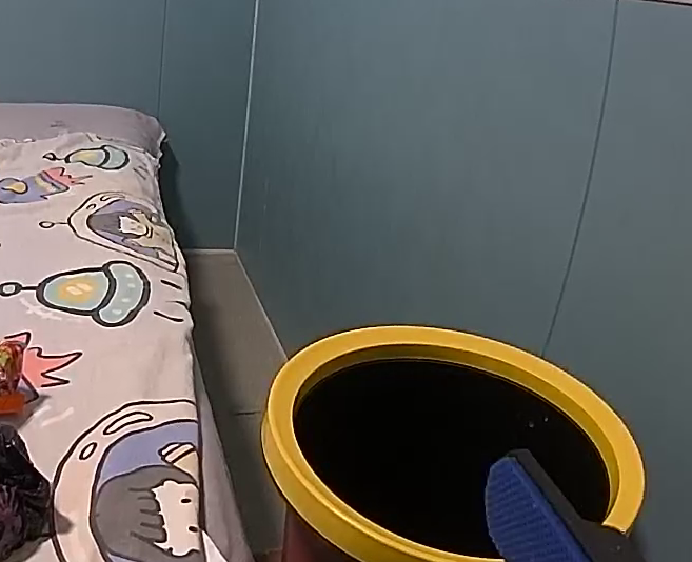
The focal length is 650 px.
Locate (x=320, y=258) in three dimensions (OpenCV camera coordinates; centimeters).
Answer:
(-5.1, -4.6, 131.7)

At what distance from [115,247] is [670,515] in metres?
0.691

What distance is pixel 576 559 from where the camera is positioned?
8.5 cm

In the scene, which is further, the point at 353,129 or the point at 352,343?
the point at 353,129

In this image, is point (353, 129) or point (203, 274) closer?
point (353, 129)

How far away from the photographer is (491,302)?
74.1 cm

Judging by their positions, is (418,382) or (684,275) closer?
(684,275)

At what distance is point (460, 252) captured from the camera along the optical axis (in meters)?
0.805

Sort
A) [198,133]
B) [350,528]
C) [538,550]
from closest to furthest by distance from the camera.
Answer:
[538,550] → [350,528] → [198,133]

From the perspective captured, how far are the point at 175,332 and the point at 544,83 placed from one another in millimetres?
456

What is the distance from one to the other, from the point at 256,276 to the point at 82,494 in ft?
4.741

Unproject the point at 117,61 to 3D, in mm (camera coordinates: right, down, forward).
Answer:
(-647, -643, 1720)

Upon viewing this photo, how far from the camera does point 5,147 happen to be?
112.7cm

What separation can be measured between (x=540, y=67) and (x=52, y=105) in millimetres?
1450

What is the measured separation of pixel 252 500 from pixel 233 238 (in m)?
1.136

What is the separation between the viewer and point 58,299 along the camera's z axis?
2.078 ft

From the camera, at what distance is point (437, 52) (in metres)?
0.837

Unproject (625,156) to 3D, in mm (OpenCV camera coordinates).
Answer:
(252, -107, 532)

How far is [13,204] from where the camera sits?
87.2cm

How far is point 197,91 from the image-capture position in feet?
6.036

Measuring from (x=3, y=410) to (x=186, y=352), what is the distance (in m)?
0.203

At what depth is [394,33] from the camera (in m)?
0.955

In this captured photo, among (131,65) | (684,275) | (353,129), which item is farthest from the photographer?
(131,65)
